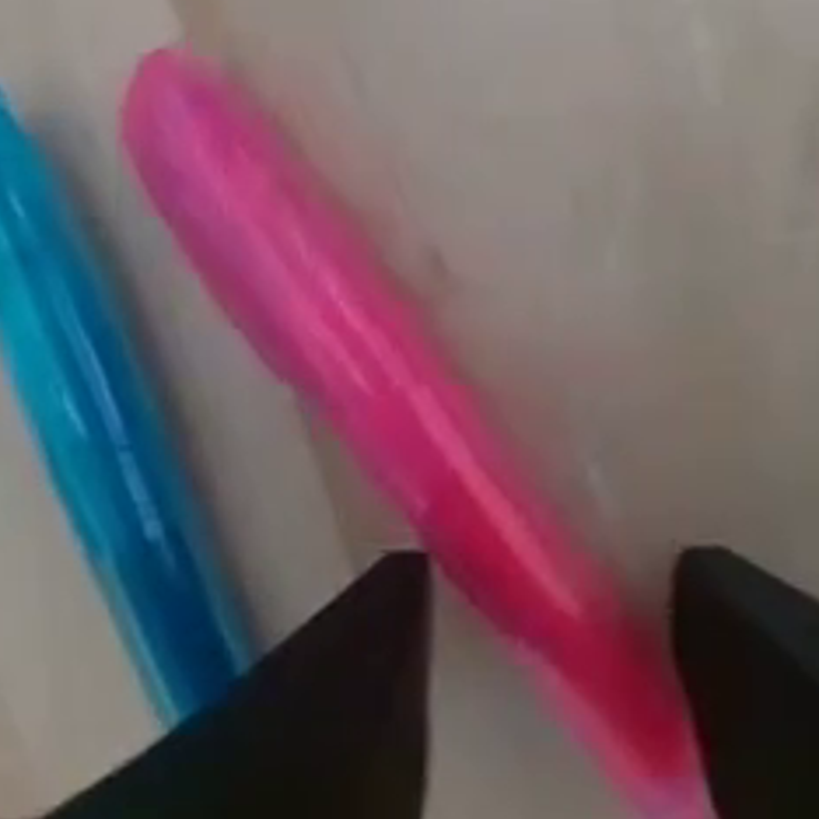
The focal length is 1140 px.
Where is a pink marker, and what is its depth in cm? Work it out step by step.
Location: (292, 274)
Endpoints: (375, 481), (476, 406)
Apparent size = √((476 - 375)² + (481 - 406)²) = 126 px
Actual size ≈ 1.1 cm
Depth = focal length × actual size / apparent size = 1140 × 1.1 / 126 = 10.0 cm
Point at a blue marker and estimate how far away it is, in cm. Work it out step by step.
Location: (43, 288)
Endpoints: (29, 417), (145, 368)
Apparent size = √((145 - 29)² + (417 - 368)²) = 126 px
Actual size ≈ 1.2 cm
Depth = focal length × actual size / apparent size = 1140 × 1.2 / 126 = 10.9 cm
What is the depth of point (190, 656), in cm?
10.8
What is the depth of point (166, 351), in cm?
10.9
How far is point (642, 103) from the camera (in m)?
0.096
